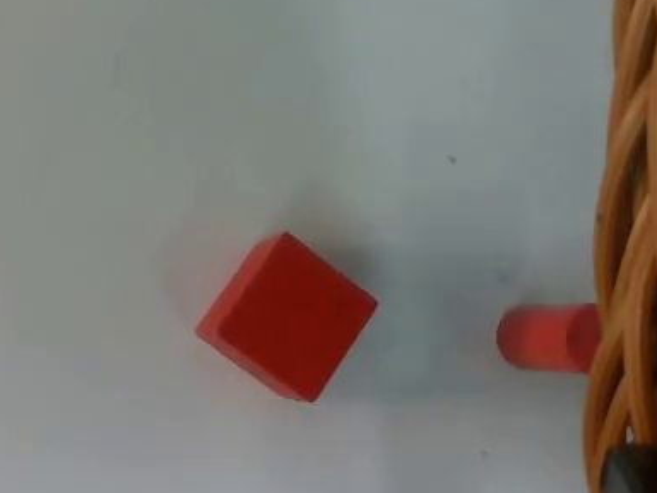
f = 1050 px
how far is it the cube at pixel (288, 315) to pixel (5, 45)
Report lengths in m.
roughly 0.162 meters

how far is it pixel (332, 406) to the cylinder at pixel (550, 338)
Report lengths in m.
roughly 0.096 meters

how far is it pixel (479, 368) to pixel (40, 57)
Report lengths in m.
roughly 0.234 meters

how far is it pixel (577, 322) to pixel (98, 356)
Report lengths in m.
roughly 0.194 meters

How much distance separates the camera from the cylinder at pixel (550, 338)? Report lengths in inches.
roughly 17.2 inches

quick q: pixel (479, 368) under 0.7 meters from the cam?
yes

